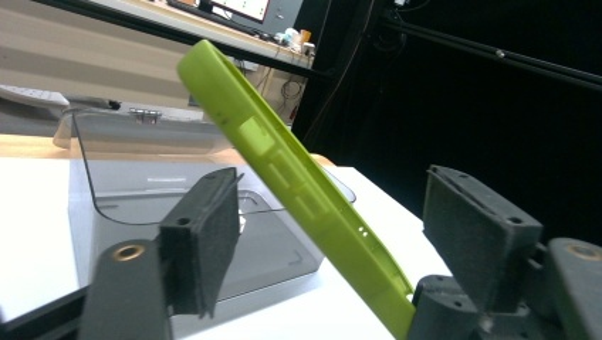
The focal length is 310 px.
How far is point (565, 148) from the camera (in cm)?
96.7
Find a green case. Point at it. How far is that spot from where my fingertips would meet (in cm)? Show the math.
Where the fingertips would meet: at (330, 187), depth ~ 11.2 cm
Green case: at (278, 159), depth ~ 9.3 cm
Ahead = object depth - fingertip depth = 9.3 - 11.2 = -1.9 cm
Right of the fingertips ~ -1.7 cm
Down from the fingertips ~ -1.0 cm
Straight-line distance = sqrt(ahead**2 + right**2 + down**2) = sqrt((-1.9)**2 + (-1.7)**2 + (-1.0)**2) = 2.7 cm
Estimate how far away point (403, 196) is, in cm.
141.9
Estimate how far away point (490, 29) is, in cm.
110.6
